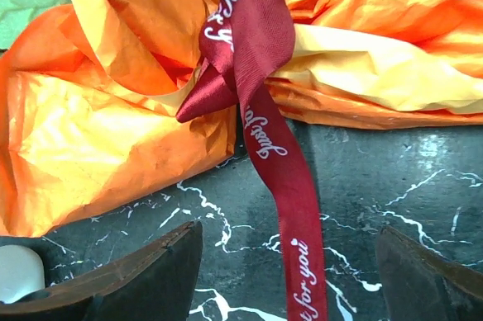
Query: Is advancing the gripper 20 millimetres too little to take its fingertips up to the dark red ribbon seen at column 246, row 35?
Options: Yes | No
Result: Yes
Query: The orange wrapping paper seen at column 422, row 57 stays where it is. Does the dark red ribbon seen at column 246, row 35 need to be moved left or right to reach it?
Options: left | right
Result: right
